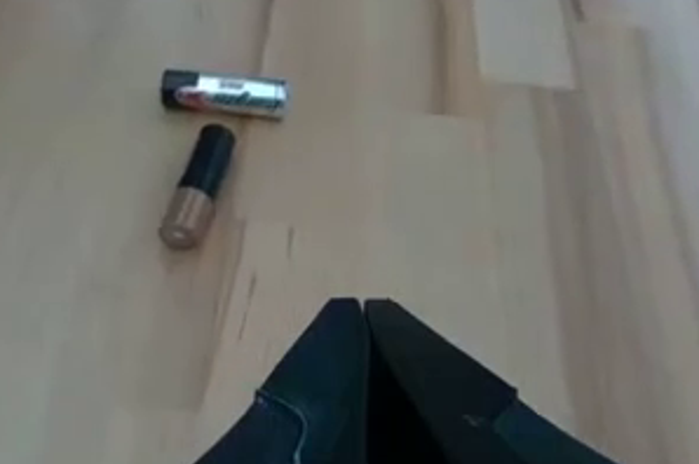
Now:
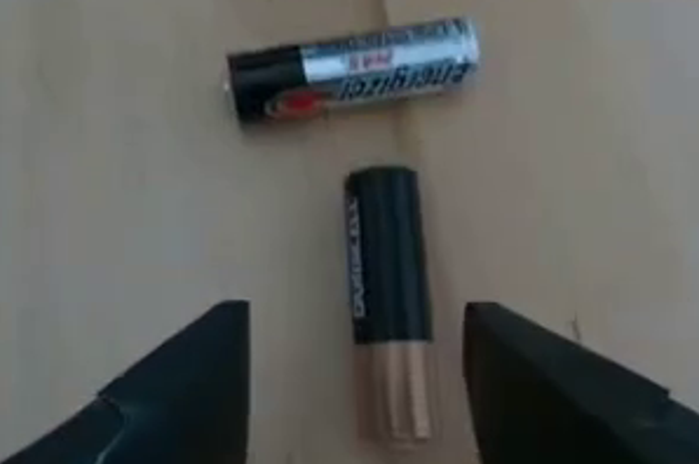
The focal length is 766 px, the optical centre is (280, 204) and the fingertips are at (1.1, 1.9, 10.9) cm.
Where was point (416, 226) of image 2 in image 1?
[224, 151]
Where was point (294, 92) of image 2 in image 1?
[190, 90]
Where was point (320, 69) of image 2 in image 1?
[206, 82]
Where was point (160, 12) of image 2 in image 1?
[144, 55]
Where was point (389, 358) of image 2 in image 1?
[187, 195]
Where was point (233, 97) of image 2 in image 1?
[161, 89]
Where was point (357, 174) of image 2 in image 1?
[207, 126]
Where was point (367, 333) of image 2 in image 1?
[181, 184]
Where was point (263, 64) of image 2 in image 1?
[180, 74]
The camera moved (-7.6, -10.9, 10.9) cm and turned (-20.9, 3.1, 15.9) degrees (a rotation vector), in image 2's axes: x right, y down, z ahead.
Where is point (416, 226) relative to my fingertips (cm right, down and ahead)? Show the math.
Same point in image 1: (224, 151)
Lens distortion: small
Corrected for the turn = (224, 151) rotated by (20.9, -3.1, -15.9) degrees = (120, -122)
Disparity in y = -122 - 226 = -348 px
Pixels from centre = -122 - 204 = -326 px
Depth = (focal length * move down - pixels from centre * move ahead) / disparity = (766 * (-10.9) - (-326) * 10.9) / (-348) = (-8349.4 - (-3553.4)) / (-348) = -4796 / (-348) = 13.8 cm
Right of the camera = (x - centre x) * depth / focal length = (416 - 280) * 13.8 / 766 = 2.5 cm
Down from the camera = (y - centre y) * depth / focal length = (226 - 204) * 13.8 / 766 = 0.4 cm
Offset = (right, down, depth) - fingertips = (2.5, 0.4, 13.8) - (1.1, 1.9, 10.9) = (1.4, -1.5, 2.9) cm
Between the fingers? no
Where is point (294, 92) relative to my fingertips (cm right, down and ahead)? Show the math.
Same point in image 1: (190, 90)
Lens distortion: small
Corrected for the turn = (190, 90) rotated by (20.9, -3.1, -15.9) degrees = (59, -184)
Disparity in y = -184 - 92 = -276 px
Pixels from centre = -184 - 204 = -388 px
Depth = (focal length * move down - pixels from centre * move ahead) / disparity = (766 * (-10.9) - (-388) * 10.9) / (-276) = (-8349.4 - (-4229.2)) / (-276) = -4120.2 / (-276) = 14.9 cm
Right of the camera = (x - centre x) * depth / focal length = (294 - 280) * 14.9 / 766 = 0.3 cm
Down from the camera = (y - centre y) * depth / focal length = (92 - 204) * 14.9 / 766 = -2.2 cm
Offset = (right, down, depth) - fingertips = (0.3, -2.2, 14.9) - (1.1, 1.9, 10.9) = (-0.8, -4.1, 4.0) cm
Between the fingers? no
